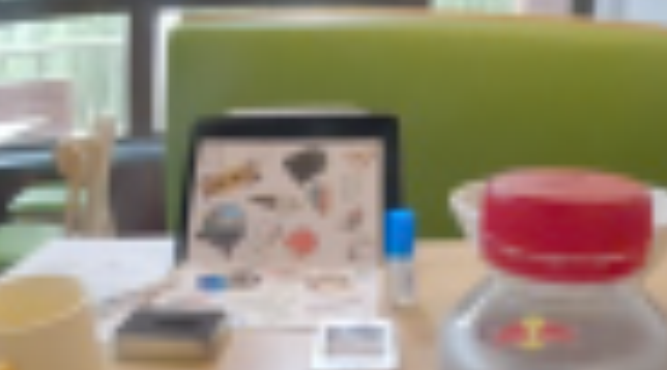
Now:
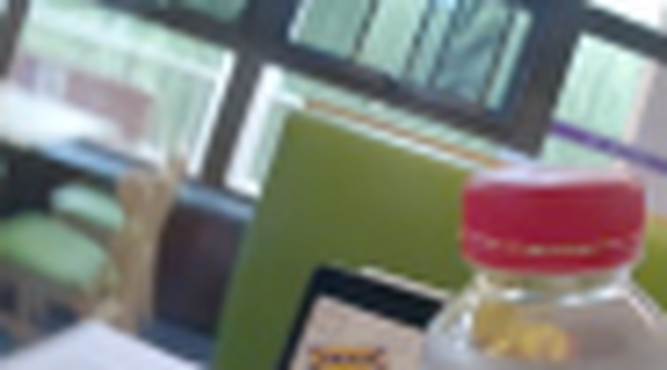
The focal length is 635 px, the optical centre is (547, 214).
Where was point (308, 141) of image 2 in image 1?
[189, 47]
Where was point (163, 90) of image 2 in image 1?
[76, 71]
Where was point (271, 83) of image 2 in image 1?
[167, 24]
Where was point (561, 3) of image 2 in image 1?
out of view
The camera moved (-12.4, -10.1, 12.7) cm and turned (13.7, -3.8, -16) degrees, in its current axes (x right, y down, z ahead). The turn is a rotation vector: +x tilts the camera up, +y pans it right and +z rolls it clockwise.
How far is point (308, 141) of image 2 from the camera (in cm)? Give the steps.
Same point in image 1: (189, 47)
Lens distortion: too large to triangulate
Estimated depth ~ 106.9 cm
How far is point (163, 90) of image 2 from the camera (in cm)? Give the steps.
Same point in image 1: (76, 71)
Lens distortion: too large to triangulate
Estimated depth ~ 254.6 cm
